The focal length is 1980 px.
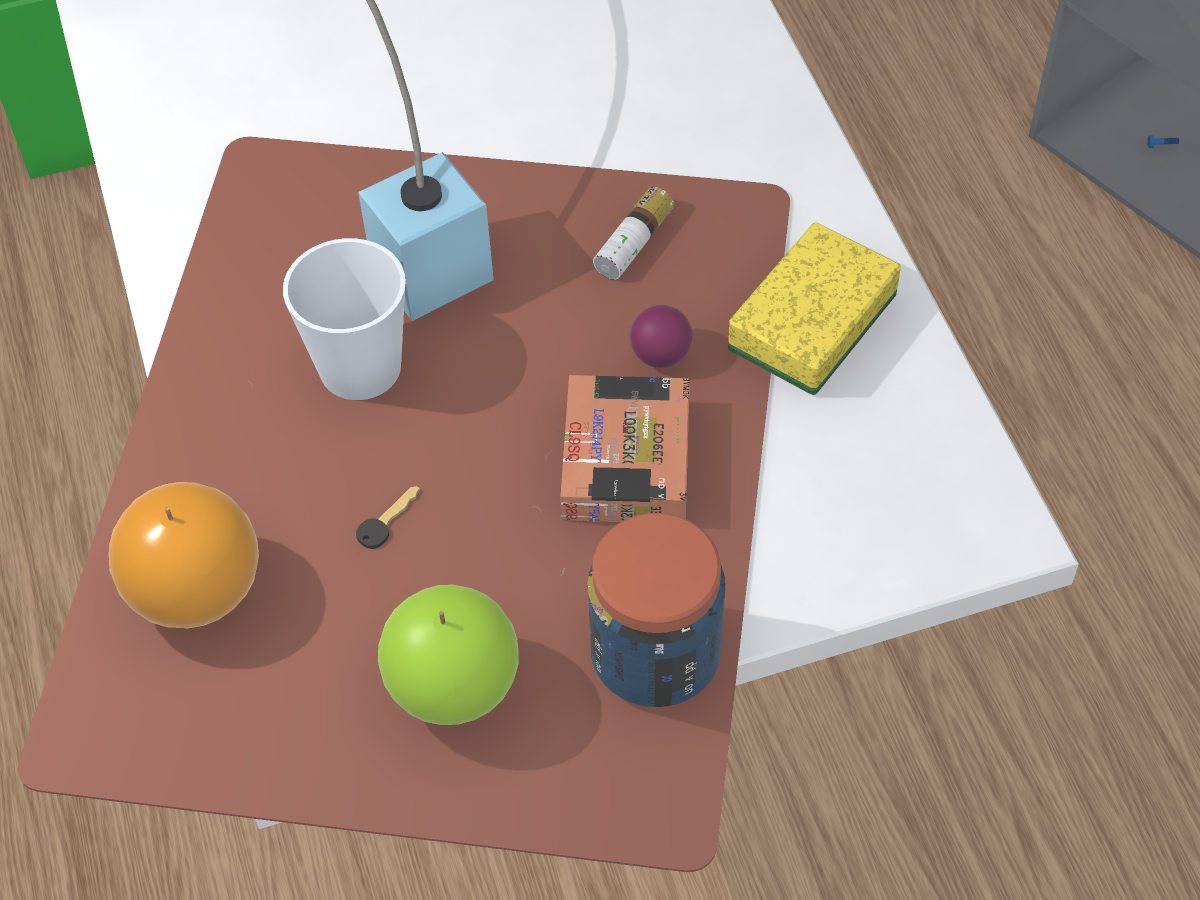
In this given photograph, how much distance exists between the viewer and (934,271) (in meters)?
2.36

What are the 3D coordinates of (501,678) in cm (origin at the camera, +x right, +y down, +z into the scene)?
(-5.4, 12.5, 107.7)

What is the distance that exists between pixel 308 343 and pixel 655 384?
21.3 centimetres

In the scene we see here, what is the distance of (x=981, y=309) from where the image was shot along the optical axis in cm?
232.8

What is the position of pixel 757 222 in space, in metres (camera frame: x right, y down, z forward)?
(0.105, -0.152, 1.322)

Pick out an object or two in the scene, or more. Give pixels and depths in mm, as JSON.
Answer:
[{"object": "cup", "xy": [345, 301], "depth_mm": 1246}, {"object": "jar", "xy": [656, 609], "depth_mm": 1041}]

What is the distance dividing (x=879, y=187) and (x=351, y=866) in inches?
41.91

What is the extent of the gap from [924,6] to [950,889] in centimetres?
123.9

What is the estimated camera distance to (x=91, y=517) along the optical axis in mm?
2185

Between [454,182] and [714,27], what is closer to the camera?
[454,182]

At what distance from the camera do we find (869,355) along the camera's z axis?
4.133 feet

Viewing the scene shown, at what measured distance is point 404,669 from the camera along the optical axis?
3.499 ft

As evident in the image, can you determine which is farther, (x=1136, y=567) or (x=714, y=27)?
(x=1136, y=567)

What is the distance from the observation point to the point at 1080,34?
7.799 ft

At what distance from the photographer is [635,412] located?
47.29 inches

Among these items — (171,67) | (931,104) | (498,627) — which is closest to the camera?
(498,627)

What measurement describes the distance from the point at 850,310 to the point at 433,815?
41.1 cm

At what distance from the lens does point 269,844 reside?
1.96 metres
